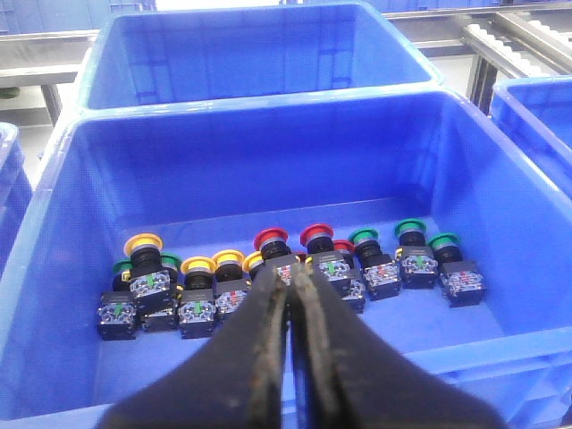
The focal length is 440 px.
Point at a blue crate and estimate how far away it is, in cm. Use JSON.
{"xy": [152, 58], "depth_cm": 73.9}
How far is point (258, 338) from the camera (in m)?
0.083
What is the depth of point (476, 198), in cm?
46.3
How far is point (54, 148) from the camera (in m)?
0.409
